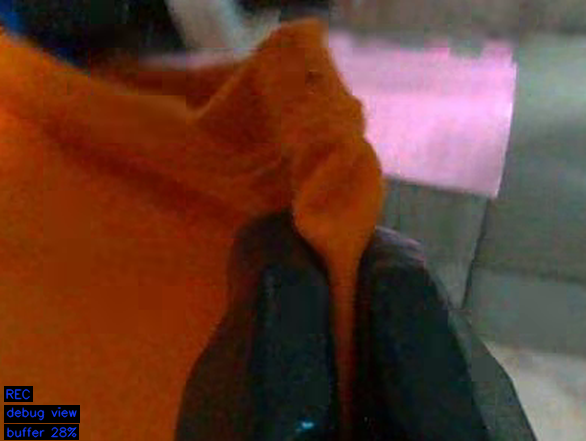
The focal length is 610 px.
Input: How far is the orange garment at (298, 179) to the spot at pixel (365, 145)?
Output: around 1.0 cm
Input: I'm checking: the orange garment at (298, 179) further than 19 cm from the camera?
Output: no
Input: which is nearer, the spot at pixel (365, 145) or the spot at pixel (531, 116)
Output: the spot at pixel (365, 145)
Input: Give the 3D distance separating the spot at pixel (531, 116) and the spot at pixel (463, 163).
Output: around 12.4 cm
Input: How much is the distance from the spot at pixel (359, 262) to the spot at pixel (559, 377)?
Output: around 103.0 cm
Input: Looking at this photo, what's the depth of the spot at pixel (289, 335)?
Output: around 6.1 cm
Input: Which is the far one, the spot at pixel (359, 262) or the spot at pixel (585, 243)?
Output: the spot at pixel (585, 243)
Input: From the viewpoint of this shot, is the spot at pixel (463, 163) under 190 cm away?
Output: yes
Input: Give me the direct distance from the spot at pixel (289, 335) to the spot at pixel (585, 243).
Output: around 85.1 cm
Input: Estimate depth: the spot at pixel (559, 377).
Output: around 97.7 cm
